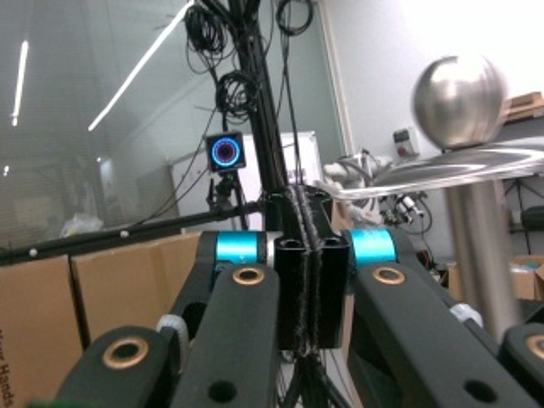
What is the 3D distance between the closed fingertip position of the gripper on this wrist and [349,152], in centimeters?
375.5

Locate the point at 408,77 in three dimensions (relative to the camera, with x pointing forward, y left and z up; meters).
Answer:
(3.349, -1.224, 1.138)

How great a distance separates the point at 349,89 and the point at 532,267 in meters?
2.305

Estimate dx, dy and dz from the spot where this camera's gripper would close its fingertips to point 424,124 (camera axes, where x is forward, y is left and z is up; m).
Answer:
(0.031, -0.054, 0.037)

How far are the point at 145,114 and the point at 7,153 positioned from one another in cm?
95.7

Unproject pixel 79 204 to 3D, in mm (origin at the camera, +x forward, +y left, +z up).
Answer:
(2467, 1320, -5)

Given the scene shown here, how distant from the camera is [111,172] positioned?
2609 millimetres

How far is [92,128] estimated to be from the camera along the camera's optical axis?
257.4 centimetres

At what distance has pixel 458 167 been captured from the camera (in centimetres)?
13.0

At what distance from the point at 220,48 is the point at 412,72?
8.051ft

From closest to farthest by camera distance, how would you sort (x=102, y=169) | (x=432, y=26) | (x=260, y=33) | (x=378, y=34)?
(x=260, y=33)
(x=102, y=169)
(x=432, y=26)
(x=378, y=34)

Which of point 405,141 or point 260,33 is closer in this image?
point 260,33

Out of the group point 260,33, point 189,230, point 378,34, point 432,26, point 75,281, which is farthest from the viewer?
point 378,34

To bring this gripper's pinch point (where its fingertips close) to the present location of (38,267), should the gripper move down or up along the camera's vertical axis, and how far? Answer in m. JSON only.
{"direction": "down", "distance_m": 0.278}

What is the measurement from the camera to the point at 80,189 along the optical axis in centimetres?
248.7

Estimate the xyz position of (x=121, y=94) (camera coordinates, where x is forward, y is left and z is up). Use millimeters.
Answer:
(2711, 1127, 822)

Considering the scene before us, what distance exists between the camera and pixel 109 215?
2.570 metres

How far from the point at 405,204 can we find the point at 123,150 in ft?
7.419

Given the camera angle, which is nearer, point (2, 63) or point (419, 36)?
point (2, 63)

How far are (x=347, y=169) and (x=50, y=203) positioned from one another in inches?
89.73

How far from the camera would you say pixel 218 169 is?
1.284 m

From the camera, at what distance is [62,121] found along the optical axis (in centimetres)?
246.6

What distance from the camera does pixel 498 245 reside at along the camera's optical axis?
0.143 meters

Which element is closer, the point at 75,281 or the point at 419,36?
the point at 75,281

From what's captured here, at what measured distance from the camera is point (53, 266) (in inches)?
64.53

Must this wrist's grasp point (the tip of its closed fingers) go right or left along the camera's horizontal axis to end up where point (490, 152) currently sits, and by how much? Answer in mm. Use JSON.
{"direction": "right", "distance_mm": 70}

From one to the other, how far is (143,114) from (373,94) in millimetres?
2167
